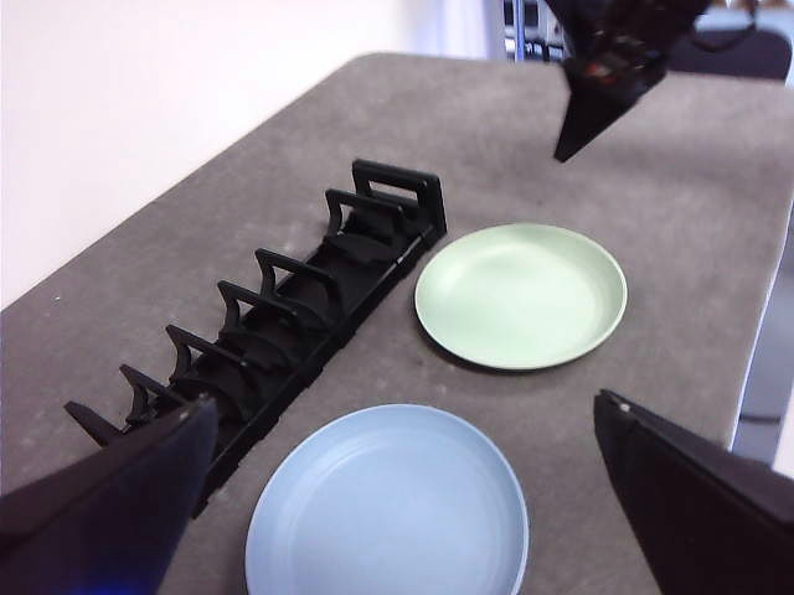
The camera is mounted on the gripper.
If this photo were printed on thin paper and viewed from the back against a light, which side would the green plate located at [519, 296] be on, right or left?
Left
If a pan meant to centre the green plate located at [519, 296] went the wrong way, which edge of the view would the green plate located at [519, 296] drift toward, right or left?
Right
